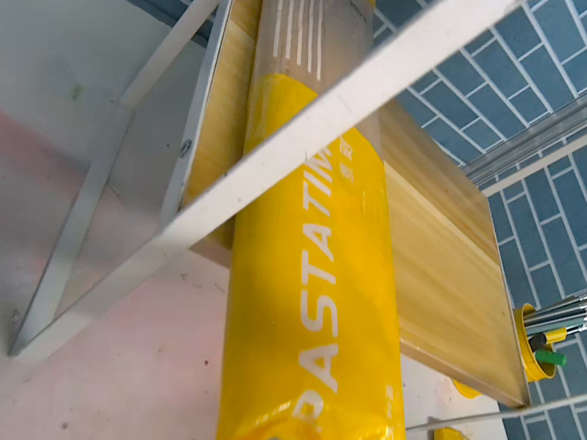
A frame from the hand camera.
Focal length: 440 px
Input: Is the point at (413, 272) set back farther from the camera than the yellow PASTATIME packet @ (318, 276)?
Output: Yes.
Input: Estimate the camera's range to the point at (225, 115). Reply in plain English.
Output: 0.207 m, roughly.
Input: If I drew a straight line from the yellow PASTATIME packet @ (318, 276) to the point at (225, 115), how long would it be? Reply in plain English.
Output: That's roughly 0.086 m.
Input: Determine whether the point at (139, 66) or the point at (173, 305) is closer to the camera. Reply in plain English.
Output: The point at (173, 305) is the nearer one.
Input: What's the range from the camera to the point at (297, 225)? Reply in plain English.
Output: Maybe 0.166 m.
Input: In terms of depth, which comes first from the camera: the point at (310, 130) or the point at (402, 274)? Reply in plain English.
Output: The point at (310, 130), it seems.
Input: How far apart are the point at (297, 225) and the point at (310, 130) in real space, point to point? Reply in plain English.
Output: About 0.052 m.
